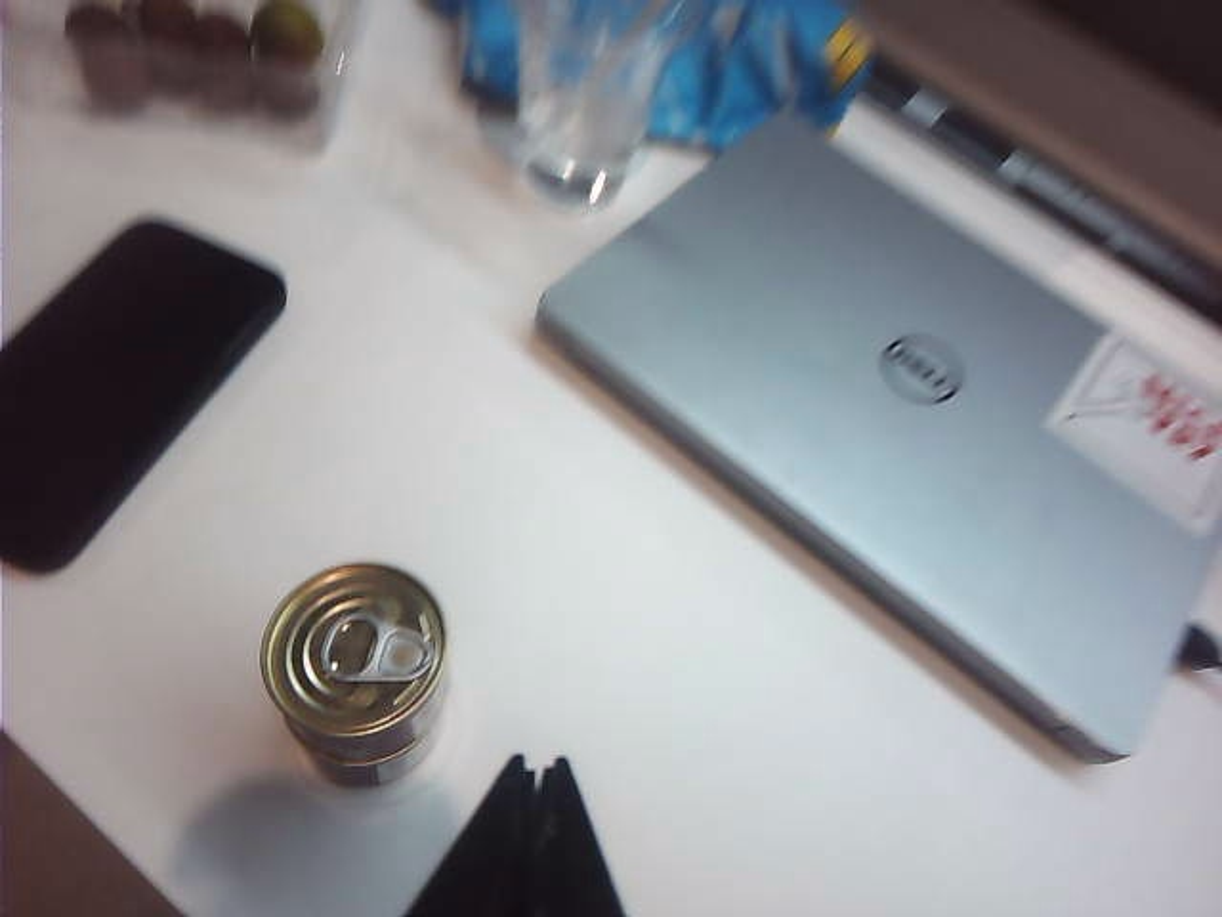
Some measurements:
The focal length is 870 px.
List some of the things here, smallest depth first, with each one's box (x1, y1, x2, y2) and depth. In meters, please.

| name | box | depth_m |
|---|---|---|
| small metal can | [260, 564, 447, 785] | 0.264 |
| black smartphone | [0, 222, 286, 571] | 0.362 |
| clear drinking glass | [516, 0, 703, 208] | 0.392 |
| silver laptop | [538, 118, 1218, 760] | 0.424 |
| clear plastic fruit container | [0, 0, 363, 149] | 0.450 |
| blue plastic package | [433, 0, 871, 149] | 0.522 |

